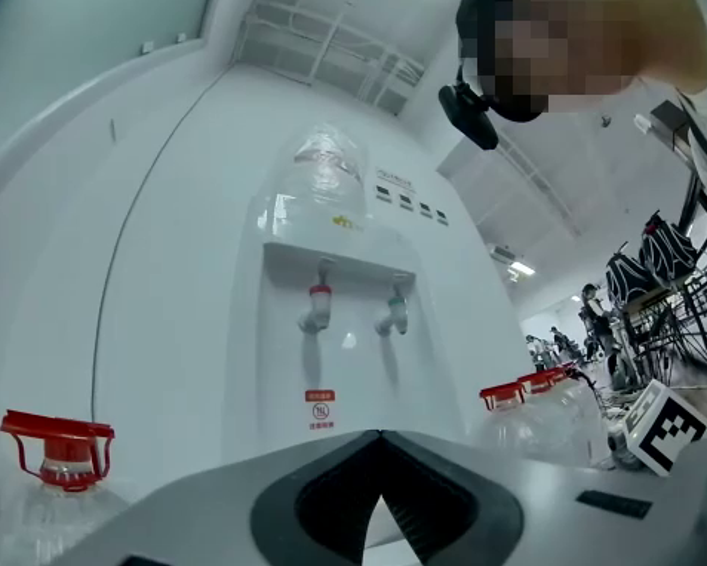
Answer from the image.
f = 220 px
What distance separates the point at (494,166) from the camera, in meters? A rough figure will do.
approximately 2.99 m

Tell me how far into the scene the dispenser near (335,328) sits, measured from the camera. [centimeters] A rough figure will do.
approximately 30 cm

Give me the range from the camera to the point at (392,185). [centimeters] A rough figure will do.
approximately 119 cm

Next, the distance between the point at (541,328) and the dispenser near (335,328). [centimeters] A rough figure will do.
approximately 791 cm

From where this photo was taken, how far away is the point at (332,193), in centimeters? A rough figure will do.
approximately 48 cm

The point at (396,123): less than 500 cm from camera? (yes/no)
yes

